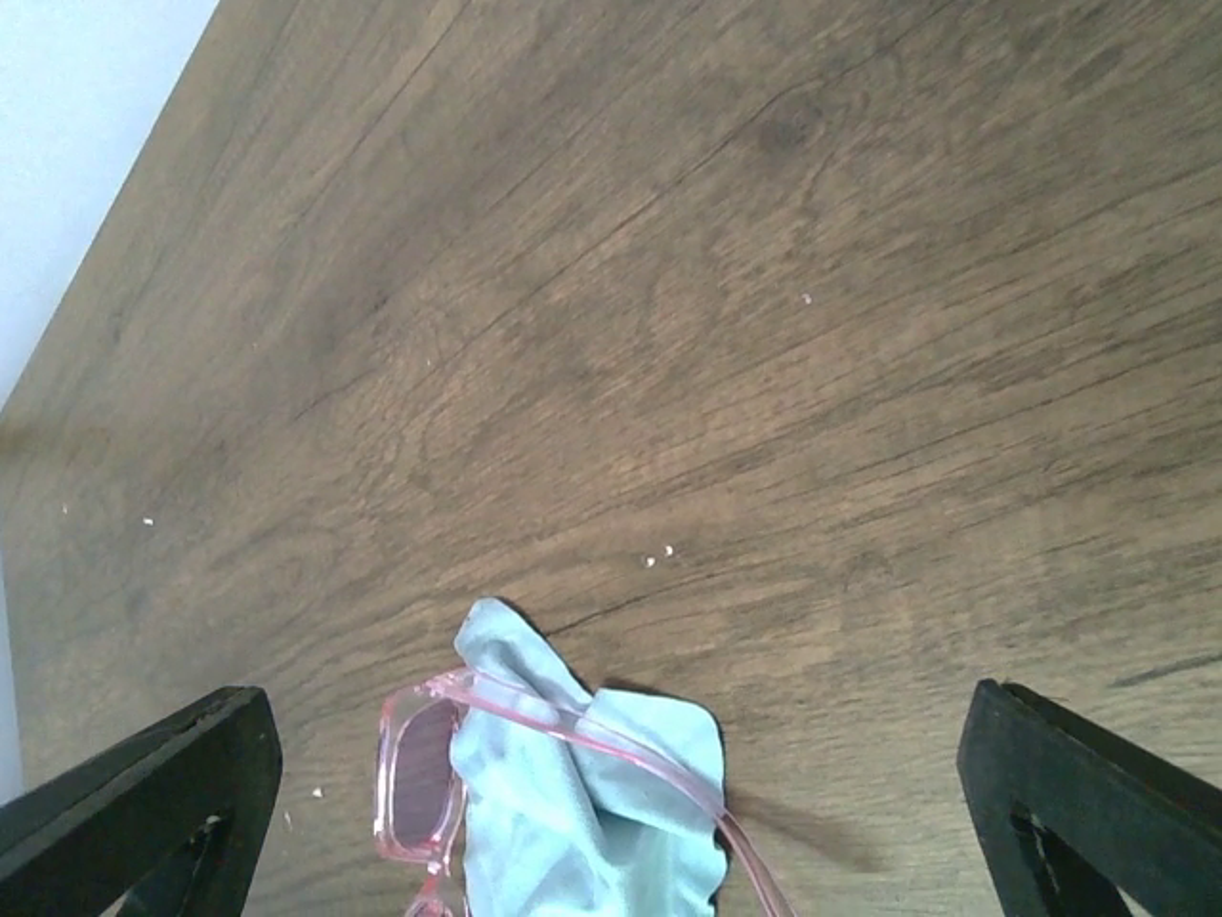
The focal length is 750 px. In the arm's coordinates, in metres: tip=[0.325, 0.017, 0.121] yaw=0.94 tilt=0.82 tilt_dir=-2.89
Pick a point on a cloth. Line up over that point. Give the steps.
Cloth: pixel (573, 803)
Going straight down, the gripper lands at: (906, 617)
Gap right in the picture ≈ -0.098 m
Gap up in the picture ≈ -0.066 m
Picture right, in the arm's axes = (cos(yaw), sin(yaw)) = (cos(0.94), sin(0.94)) = (0.590, 0.808)
Picture up, in the arm's axes = (-sin(yaw), cos(yaw)) = (-0.808, 0.590)
Move = gap right * picture right + gap up * picture up = -0.098 * (0.590, 0.808) + (-0.066) * (-0.808, 0.590) = (-0.004, -0.118) m
New position = tip + move = (0.325, 0.017) + (-0.004, -0.118) = (0.321, -0.101) m
Distance to move = sqrt((-0.004)^2 + (-0.118)^2) = 0.118 m
Already lined up (within 0.02 m)? 0.118 >= 0.02, so no
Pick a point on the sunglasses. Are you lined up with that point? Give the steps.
Sunglasses: pixel (424, 772)
Going straight down, the gripper lands at: (906, 617)
Gap right in the picture ≈ -0.159 m
Gap up in the picture ≈ -0.069 m
Picture right, in the arm's axes = (cos(yaw), sin(yaw)) = (cos(0.94), sin(0.94)) = (0.590, 0.808)
Picture up, in the arm's axes = (-sin(yaw), cos(yaw)) = (-0.808, 0.590)
Move = gap right * picture right + gap up * picture up = -0.159 * (0.590, 0.808) + (-0.069) * (-0.808, 0.590) = (-0.038, -0.169) m
New position = tip + move = (0.325, 0.017) + (-0.038, -0.169) = (0.287, -0.152) m
Distance to move = sqrt((-0.038)^2 + (-0.169)^2) = 0.173 m
Lined up (within 0.02 m)? 0.173 >= 0.02, so no
